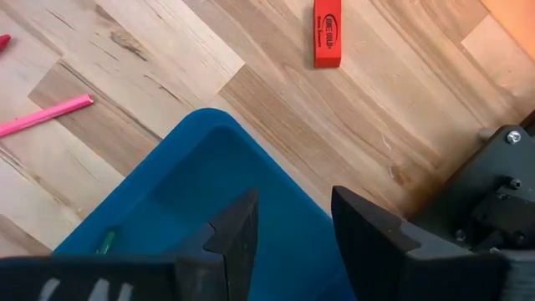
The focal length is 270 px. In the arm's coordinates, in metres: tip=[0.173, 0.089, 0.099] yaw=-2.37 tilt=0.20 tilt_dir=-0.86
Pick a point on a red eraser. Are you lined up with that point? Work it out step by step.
Red eraser: pixel (326, 54)
Where the gripper would land: (284, 152)
Gap right in the image ≈ 0.031 m
Gap up in the image ≈ 0.075 m
Image right, in the arm's axes = (cos(yaw), sin(yaw)) = (cos(-2.37), sin(-2.37)) = (-0.717, -0.697)
Image up, in the arm's axes = (-sin(yaw), cos(yaw)) = (0.697, -0.717)
Move = gap right × image right + gap up × image up = 0.031 × (-0.717, -0.697) + 0.075 × (0.697, -0.717) = (0.030, -0.075) m
Goal = tip + move = (0.173, 0.089) + (0.030, -0.075) = (0.203, 0.014) m
Distance to move = √(0.030² + (-0.075)²) = 0.081 m
Lined up (within 0.02 m)? 0.081 ≥ 0.02, so no
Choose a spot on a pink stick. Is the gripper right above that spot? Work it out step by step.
Pink stick: pixel (10, 128)
Where the gripper would land: (284, 152)
Gap right in the image ≈ -0.207 m
Gap up in the image ≈ 0.020 m
Image right, in the arm's axes = (cos(yaw), sin(yaw)) = (cos(-2.37), sin(-2.37)) = (-0.717, -0.697)
Image up, in the arm's axes = (-sin(yaw), cos(yaw)) = (0.697, -0.717)
Move = gap right × image right + gap up × image up = -0.207 × (-0.717, -0.697) + 0.020 × (0.697, -0.717) = (0.162, 0.130) m
Goal = tip + move = (0.173, 0.089) + (0.162, 0.130) = (0.335, 0.219) m
Distance to move = √(0.162² + 0.130²) = 0.208 m
Lined up (within 0.02 m)? 0.208 ≥ 0.02, so no
